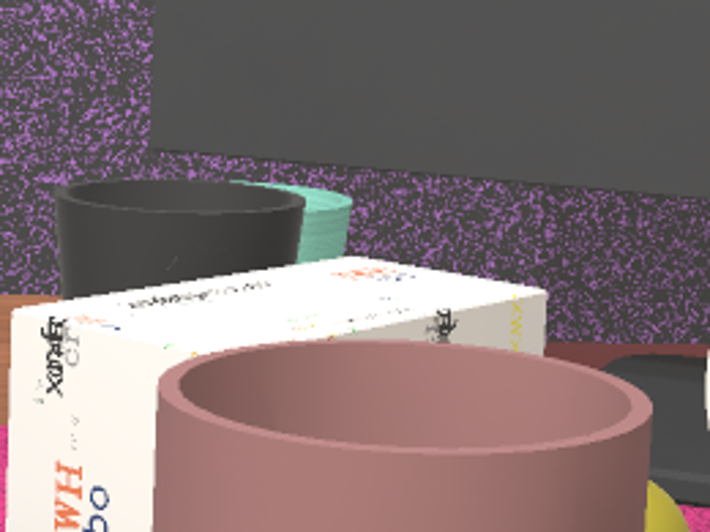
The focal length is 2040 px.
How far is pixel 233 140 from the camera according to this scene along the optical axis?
722 mm

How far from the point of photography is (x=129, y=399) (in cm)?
42.0

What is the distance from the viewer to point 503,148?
686 millimetres

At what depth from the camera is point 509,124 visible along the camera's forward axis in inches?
26.94

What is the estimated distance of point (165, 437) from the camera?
0.29m

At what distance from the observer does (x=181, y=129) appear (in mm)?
729
